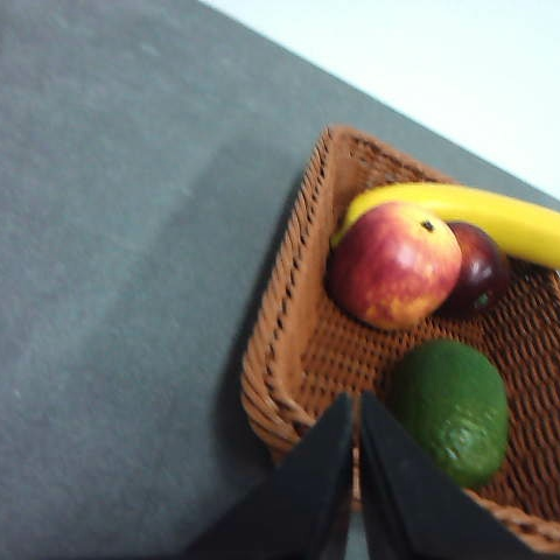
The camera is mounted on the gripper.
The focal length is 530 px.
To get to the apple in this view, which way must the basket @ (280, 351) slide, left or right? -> Right.
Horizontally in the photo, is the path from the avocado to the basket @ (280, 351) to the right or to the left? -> Left.
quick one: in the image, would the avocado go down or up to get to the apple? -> Up.
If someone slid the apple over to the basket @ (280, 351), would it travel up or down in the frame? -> Down.
